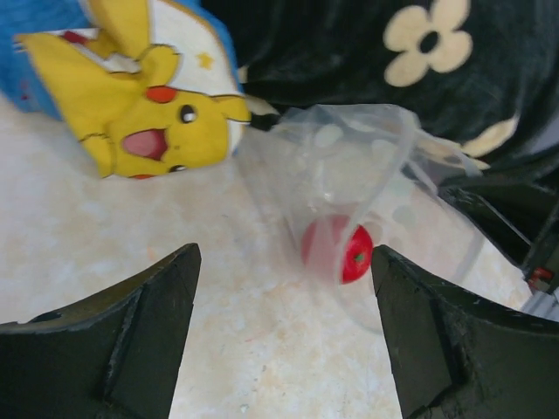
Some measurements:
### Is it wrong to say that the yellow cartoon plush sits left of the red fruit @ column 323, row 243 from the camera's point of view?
no

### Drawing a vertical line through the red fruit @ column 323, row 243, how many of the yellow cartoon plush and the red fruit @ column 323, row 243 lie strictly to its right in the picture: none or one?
none

